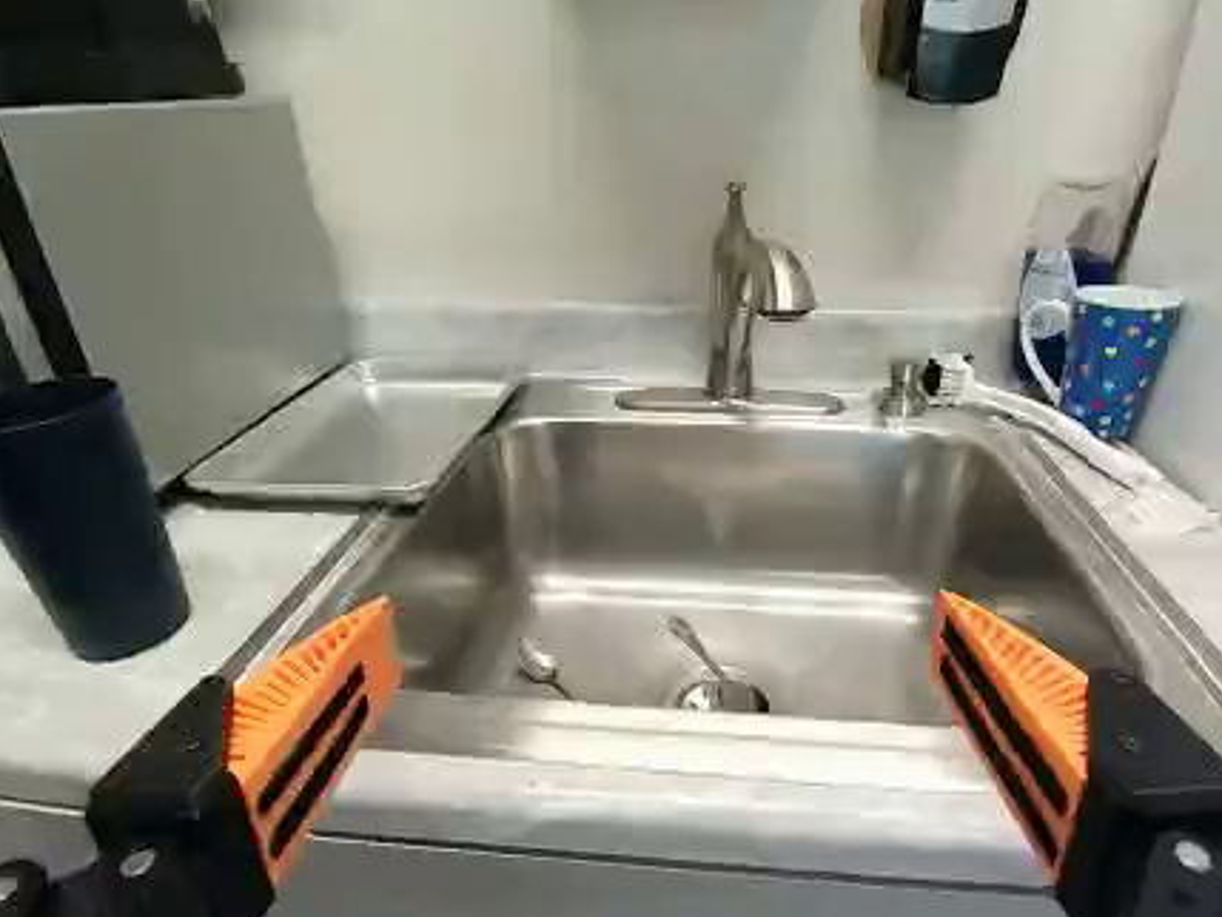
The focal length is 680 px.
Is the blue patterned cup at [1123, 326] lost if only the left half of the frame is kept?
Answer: yes
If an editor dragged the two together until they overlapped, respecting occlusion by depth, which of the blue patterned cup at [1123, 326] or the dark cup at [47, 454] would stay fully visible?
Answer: the dark cup
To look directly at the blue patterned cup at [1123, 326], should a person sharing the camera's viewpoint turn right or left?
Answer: right
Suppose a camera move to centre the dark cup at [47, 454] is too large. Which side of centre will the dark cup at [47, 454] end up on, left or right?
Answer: right
